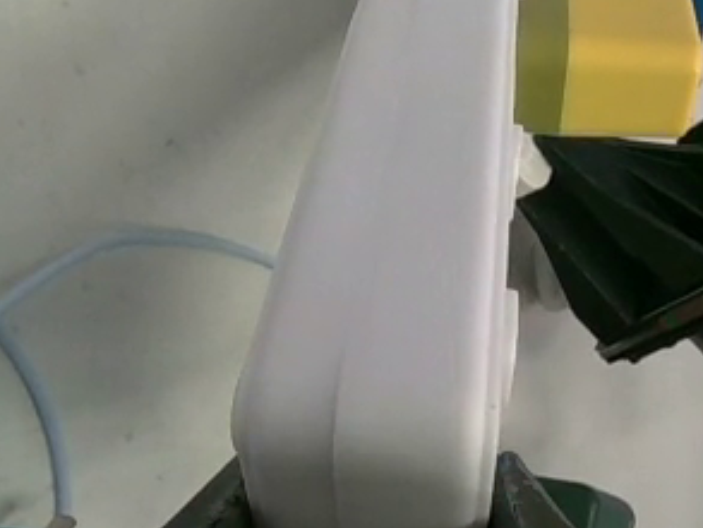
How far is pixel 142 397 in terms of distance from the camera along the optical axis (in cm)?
24.8

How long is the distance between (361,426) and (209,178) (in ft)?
0.569

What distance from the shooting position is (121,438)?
242 millimetres

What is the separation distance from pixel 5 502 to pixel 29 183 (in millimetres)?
73

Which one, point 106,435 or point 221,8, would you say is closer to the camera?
point 106,435

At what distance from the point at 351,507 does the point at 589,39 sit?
0.501ft

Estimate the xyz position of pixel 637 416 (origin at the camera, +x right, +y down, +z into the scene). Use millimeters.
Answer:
(180, 96, 572)

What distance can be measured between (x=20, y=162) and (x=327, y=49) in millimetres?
121

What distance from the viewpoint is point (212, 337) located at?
269 millimetres

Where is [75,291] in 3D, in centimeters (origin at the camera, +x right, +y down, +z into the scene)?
(-6.6, 0.7, 23.1)

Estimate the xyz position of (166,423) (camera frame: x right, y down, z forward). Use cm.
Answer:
(-4.9, 4.3, 25.5)

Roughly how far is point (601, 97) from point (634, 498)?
0.408 metres

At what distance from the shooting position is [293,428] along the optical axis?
0.340ft

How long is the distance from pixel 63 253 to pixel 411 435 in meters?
0.147

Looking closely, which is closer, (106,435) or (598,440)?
(106,435)

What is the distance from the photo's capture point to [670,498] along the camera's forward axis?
63.8 centimetres

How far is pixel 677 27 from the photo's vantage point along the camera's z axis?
8.94 inches

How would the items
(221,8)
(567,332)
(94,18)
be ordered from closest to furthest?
(94,18)
(221,8)
(567,332)

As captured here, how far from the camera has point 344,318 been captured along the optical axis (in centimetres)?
11.2

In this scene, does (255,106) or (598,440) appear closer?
(255,106)

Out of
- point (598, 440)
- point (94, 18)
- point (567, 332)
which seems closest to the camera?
point (94, 18)

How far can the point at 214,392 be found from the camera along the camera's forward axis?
0.269 m

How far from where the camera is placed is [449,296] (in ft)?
0.371
